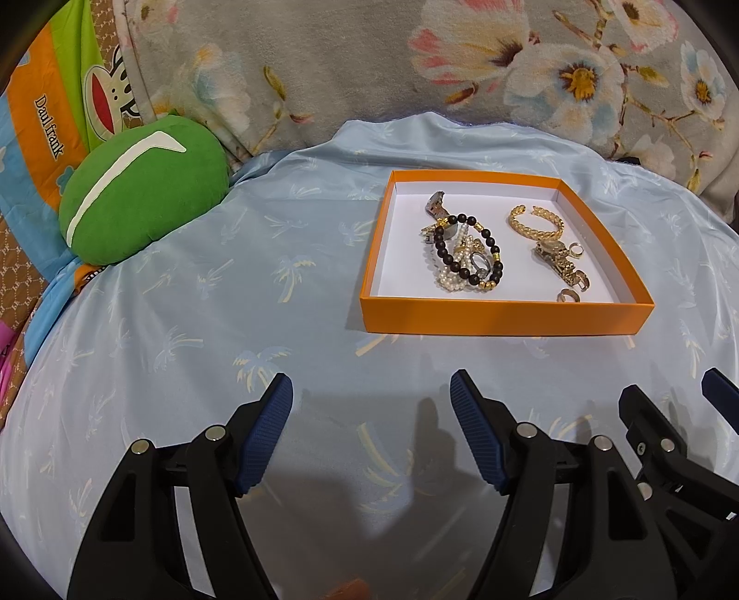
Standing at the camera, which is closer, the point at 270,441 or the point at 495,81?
the point at 270,441

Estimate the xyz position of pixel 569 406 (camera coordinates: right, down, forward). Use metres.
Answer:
(0.110, 0.059, 0.120)

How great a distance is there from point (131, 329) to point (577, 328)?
372mm

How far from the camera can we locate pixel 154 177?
32.9cm

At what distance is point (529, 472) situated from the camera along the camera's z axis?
5.3 cm

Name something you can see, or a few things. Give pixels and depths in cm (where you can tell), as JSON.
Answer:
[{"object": "silver watch", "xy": [434, 207], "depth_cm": 26.8}, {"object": "white pearl strand", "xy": [451, 282]}, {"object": "gold braided cuff bangle", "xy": [536, 222]}, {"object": "gold link watch", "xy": [557, 261], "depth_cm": 19.3}, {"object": "black bead bracelet", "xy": [444, 252]}, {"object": "white floor", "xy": [528, 281], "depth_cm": 19.5}]

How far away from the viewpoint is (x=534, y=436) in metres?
0.065

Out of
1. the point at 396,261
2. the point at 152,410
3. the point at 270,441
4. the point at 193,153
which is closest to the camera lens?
the point at 270,441

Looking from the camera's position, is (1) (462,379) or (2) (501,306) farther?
(2) (501,306)

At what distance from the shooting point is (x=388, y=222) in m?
0.255

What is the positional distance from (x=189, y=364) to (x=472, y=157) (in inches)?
15.12

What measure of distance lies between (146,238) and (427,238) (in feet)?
1.354

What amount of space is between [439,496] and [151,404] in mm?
192

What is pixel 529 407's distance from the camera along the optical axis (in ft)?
0.415

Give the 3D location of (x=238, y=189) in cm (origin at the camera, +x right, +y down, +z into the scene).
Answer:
(-21.2, -17.9, 39.8)

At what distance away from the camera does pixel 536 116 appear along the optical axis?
0.317 m

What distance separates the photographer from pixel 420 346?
16.6 cm

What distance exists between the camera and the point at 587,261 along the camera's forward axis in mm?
201
